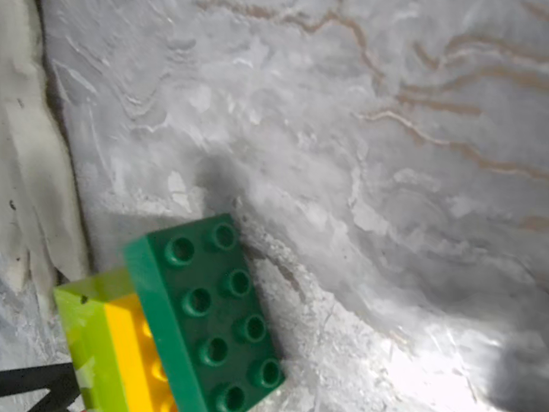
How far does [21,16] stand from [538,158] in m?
0.229

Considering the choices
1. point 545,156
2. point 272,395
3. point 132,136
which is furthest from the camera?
point 132,136

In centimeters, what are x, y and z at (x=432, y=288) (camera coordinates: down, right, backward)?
(2.1, 4.3, -10.1)

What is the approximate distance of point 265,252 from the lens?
5.74 inches

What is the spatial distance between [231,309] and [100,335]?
60mm

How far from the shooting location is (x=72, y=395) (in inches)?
8.77

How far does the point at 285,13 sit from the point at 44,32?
0.155m

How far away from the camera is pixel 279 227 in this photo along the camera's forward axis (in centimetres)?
13.8

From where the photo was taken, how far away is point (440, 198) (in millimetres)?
95

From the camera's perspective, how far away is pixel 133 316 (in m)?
0.149

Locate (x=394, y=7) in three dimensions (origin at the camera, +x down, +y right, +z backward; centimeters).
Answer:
(-4.5, 3.0, -9.7)

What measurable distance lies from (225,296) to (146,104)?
0.269ft

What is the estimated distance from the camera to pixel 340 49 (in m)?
0.110

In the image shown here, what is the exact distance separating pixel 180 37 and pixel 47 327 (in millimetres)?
246

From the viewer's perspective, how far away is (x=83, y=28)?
7.90 inches

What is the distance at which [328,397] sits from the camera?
13.5cm

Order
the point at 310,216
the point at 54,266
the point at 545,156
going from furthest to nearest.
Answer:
the point at 54,266
the point at 310,216
the point at 545,156

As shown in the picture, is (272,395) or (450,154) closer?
(450,154)

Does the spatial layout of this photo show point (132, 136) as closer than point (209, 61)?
No

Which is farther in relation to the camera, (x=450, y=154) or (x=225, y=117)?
(x=225, y=117)

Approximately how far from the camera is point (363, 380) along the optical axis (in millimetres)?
123

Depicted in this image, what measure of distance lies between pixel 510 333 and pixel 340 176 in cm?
6.1

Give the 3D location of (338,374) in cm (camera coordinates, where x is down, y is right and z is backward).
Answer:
(5.4, 2.1, -13.1)
